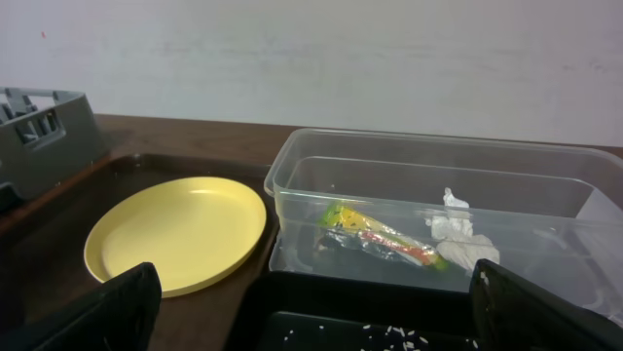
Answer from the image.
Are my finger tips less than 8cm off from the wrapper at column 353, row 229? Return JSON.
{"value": false}
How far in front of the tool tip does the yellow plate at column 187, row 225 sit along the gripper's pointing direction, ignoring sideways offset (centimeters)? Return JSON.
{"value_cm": 23}
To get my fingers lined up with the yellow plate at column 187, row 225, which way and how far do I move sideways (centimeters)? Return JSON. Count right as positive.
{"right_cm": -14}
